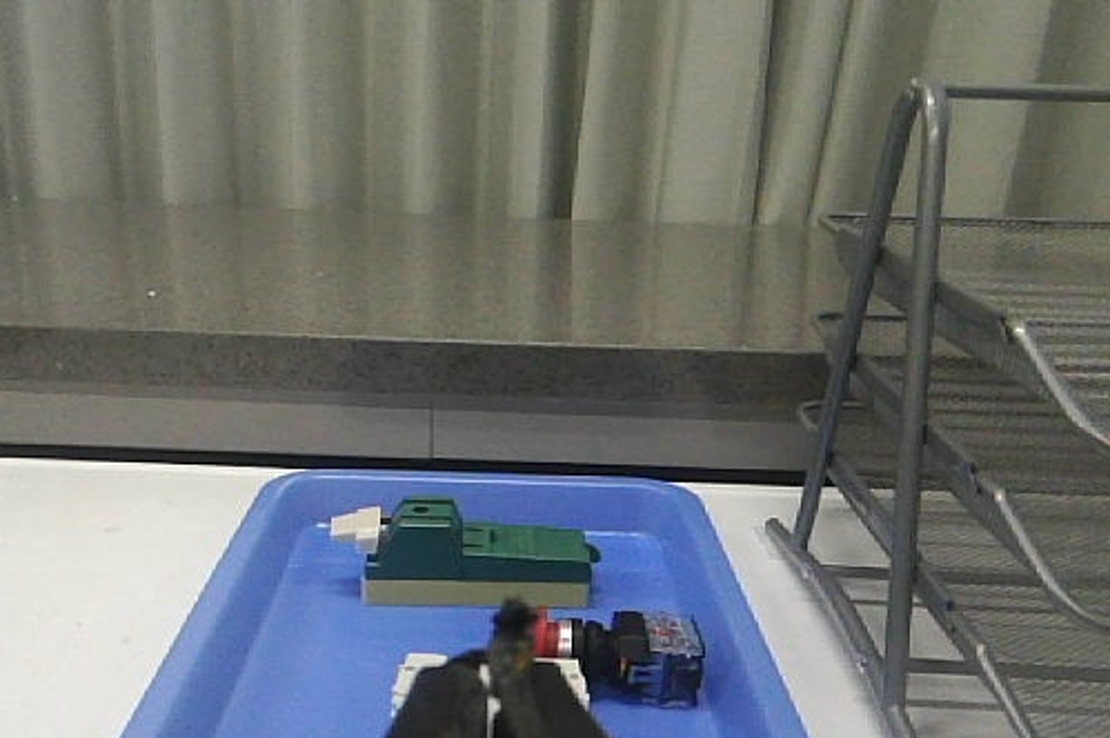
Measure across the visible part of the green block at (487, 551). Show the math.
Physical size: about 11.4 cm
Opposite edges: (372, 551), (597, 551)
Apparent size = 597 - 372 = 225 px
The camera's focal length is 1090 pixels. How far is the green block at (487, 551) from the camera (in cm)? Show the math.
Depth = focal length * physical size / apparent size = 1090 * 11.4 / 225 = 55.2 cm
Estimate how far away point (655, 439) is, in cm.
72.1
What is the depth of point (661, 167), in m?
1.197
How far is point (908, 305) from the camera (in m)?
0.435
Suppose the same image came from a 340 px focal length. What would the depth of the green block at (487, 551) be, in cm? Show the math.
Depth = focal length * physical size / apparent size = 340 * 11.4 / 225 = 17.2 cm
